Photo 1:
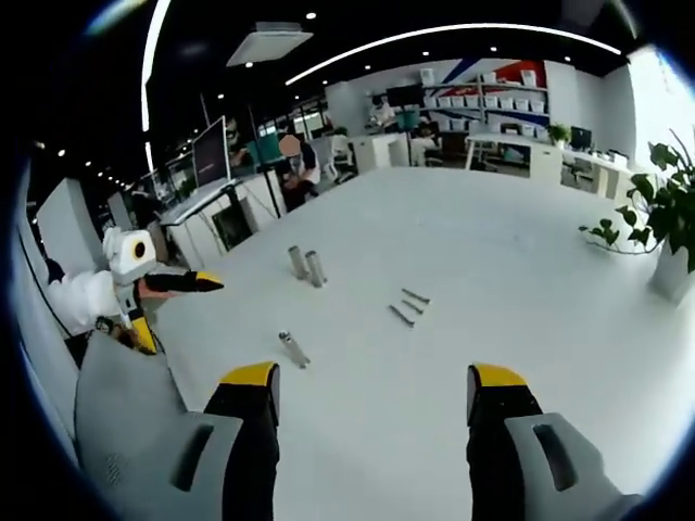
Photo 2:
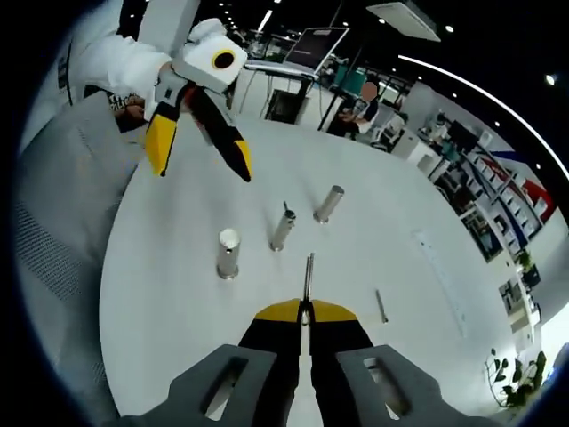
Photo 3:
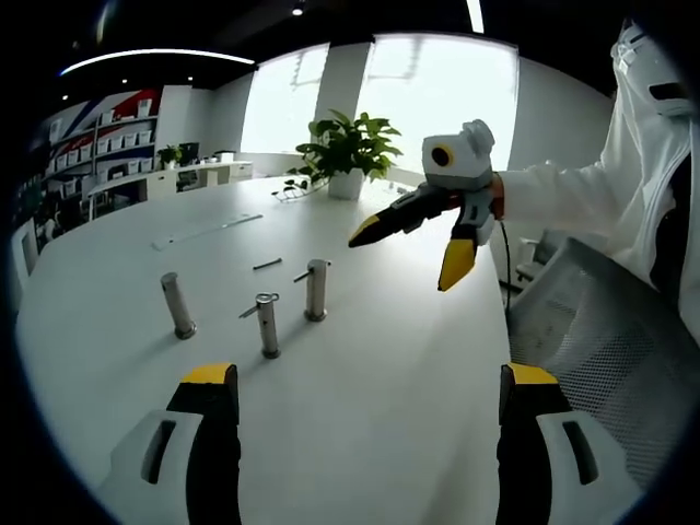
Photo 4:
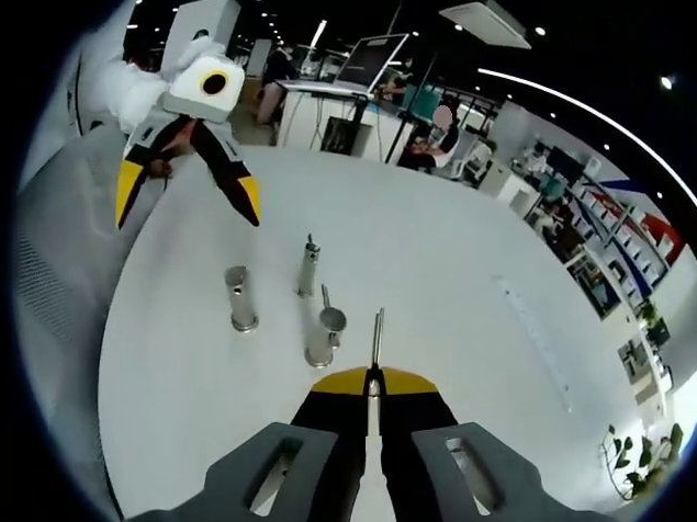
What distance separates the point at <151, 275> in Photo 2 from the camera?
15.6 cm

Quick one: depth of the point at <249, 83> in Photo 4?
316.9 cm

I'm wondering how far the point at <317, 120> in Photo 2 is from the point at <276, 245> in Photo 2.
212.1 cm

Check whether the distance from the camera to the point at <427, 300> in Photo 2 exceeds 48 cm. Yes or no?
no

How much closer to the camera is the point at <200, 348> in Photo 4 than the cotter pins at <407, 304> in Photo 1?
16.6 cm

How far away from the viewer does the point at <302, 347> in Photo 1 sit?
29.6 cm

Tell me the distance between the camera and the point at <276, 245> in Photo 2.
23.4 cm

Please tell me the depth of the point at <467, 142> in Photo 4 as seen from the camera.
231.8 cm

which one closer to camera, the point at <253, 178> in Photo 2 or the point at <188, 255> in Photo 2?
the point at <188, 255> in Photo 2

